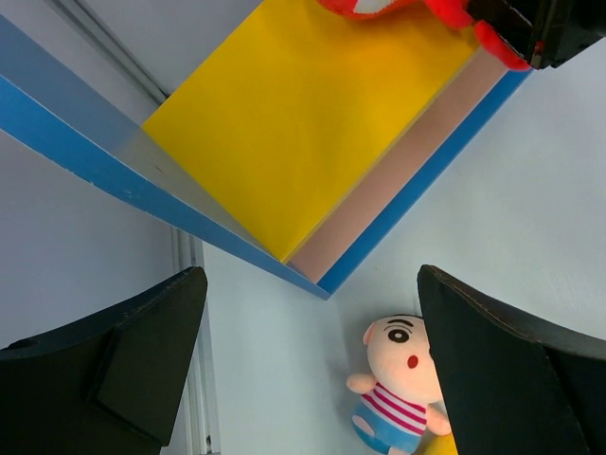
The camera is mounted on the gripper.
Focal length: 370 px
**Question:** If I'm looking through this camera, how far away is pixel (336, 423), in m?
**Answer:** Roughly 0.502 m.

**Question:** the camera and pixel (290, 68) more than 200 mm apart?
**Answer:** yes

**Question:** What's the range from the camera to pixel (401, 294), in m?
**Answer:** About 0.530 m from the camera.

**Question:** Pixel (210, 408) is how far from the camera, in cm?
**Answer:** It's roughly 55.1 cm from the lens.

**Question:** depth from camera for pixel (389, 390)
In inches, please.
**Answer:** 17.1 in, roughly.

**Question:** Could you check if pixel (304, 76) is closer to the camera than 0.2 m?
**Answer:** no

